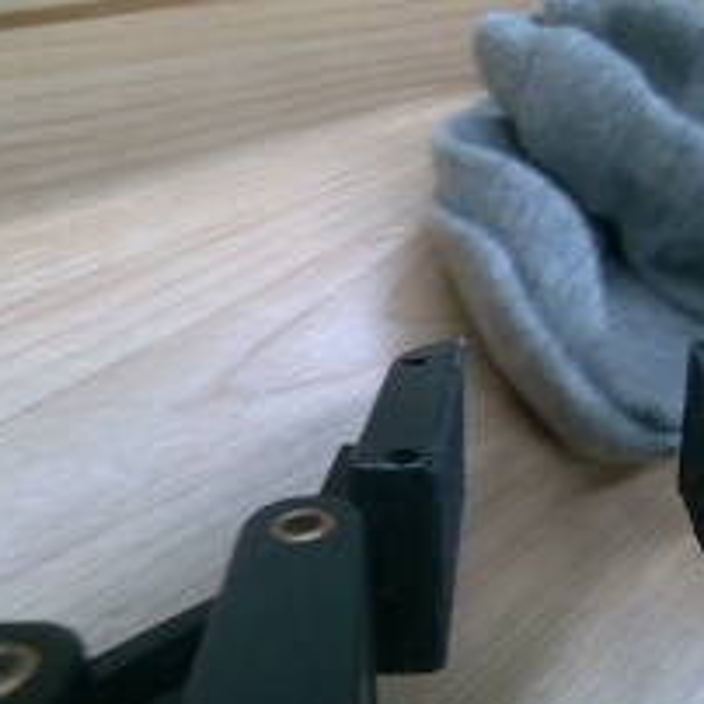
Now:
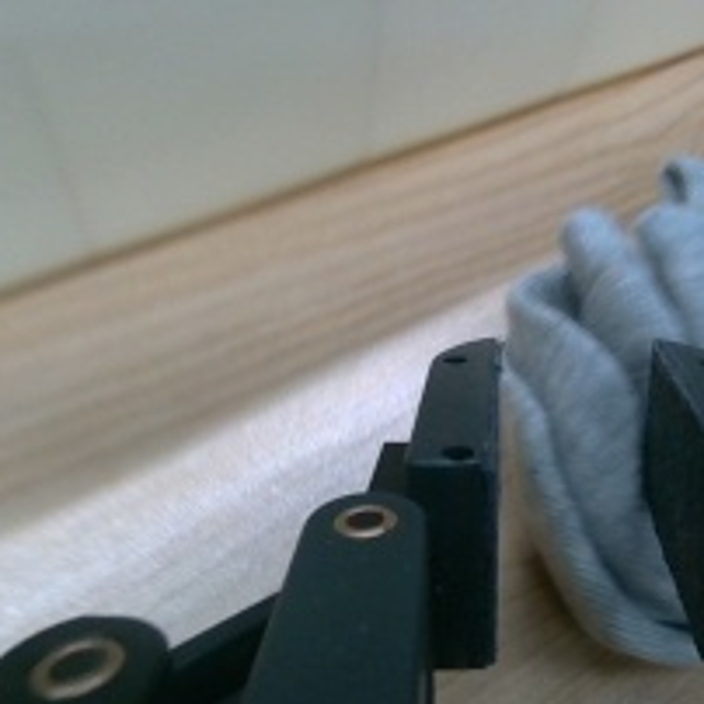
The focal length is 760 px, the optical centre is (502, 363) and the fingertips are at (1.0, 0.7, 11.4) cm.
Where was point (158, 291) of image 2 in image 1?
[81, 56]
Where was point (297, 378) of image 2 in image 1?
[229, 147]
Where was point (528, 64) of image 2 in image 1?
out of view
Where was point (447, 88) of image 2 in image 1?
out of view
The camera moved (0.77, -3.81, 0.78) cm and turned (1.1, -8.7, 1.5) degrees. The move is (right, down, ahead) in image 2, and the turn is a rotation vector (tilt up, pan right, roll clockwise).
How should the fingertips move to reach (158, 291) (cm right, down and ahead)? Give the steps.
In image 1: (81, 56)
Lens distortion: small
Without the rotation = (81, 56) rotated by (-1.1, 8.7, -1.5) degrees = (217, 102)
Disparity in y = 102 − 291 = -189 px
Pixels from centre = 102 − 363 = -261 px
Depth = (focal length × move down − pixels from centre × move ahead) ÷ disparity = (760 × (-3.81) − (-261) × 0.78) ÷ (-189) = (-2895.6 − (-203.58)) ÷ (-189) = -2692.02 ÷ (-189) = 14.2 cm
Right of the camera = (x − centre x) × depth ÷ focal length = (158 − 502) × 14.2 ÷ 760 = -6.4 cm
Down from the camera = (y − centre y) × depth ÷ focal length = (291 − 363) × 14.2 ÷ 760 = -1.3 cm
From the fingertips = (right, down, depth) − fingertips = (-6.4, -1.3, 14.2) − (1.0, 0.7, 11.4) = (-7.4, -2.0, 2.8) cm
Between the fingers? no
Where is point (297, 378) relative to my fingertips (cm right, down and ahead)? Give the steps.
In image 1: (229, 147)
Lens distortion: small
Without the rotation = (229, 147) rotated by (-1.1, 8.7, -1.5) degrees = (349, 177)
Disparity in y = 177 − 378 = -201 px
Pixels from centre = 177 − 363 = -186 px
Depth = (focal length × move down − pixels from centre × move ahead) ÷ disparity = (760 × (-3.81) − (-186) × 0.78) ÷ (-201) = (-2895.6 − (-145.08)) ÷ (-201) = -2750.52 ÷ (-201) = 13.7 cm
Right of the camera = (x − centre x) × depth ÷ focal length = (297 − 502) × 13.7 ÷ 760 = -3.7 cm
Down from the camera = (y − centre y) × depth ÷ focal length = (378 − 363) × 13.7 ÷ 760 = 0.3 cm
From the fingertips = (right, down, depth) − fingertips = (-3.7, 0.3, 13.7) − (1.0, 0.7, 11.4) = (-4.7, -0.4, 2.3) cm
Between the fingers? no
